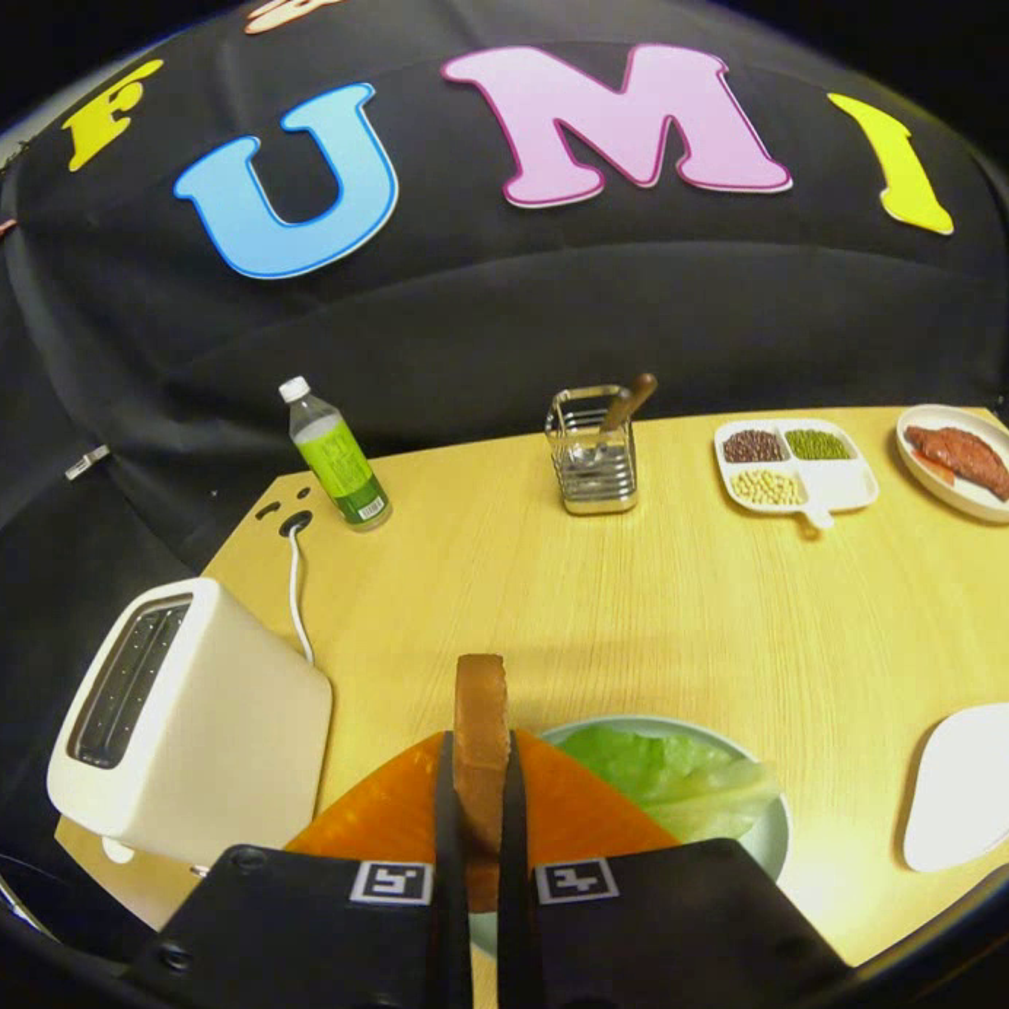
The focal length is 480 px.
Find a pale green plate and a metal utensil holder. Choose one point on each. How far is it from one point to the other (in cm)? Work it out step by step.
Pale green plate: at (772, 846), depth ≈ 17.2 cm
Metal utensil holder: at (592, 452), depth ≈ 42.1 cm
Offset across the image ≈ 29.0 cm
Depth offset = 42.1 − 17.2 = 24.9 cm
Total distance = √(offset across the image² + depth offset²) = √(29.0² + 24.9²) = 38.2 cm
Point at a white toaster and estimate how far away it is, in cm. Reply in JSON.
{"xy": [188, 722], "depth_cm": 20.0}
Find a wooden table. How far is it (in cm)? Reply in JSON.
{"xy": [706, 613], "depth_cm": 33.4}
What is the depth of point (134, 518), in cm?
75.0
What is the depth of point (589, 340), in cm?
54.5
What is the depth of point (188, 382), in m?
0.67
